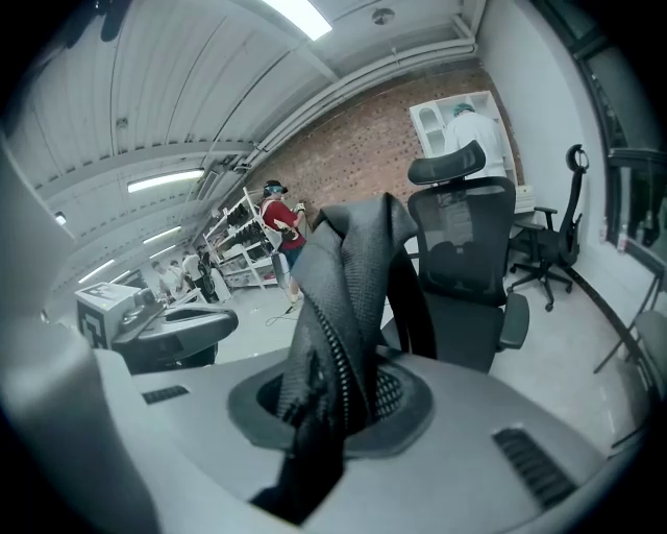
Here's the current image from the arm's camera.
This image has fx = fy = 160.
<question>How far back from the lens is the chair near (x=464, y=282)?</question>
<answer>Around 64.8 cm.</answer>
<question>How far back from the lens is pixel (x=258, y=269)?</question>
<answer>Around 334.7 cm.</answer>
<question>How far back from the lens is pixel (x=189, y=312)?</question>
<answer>Around 14.6 cm.</answer>
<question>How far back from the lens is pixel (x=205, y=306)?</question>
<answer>Around 16.2 cm.</answer>
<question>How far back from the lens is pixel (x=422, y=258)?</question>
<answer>Around 80.6 cm.</answer>
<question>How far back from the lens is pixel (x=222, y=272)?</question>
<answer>Around 414.1 cm.</answer>
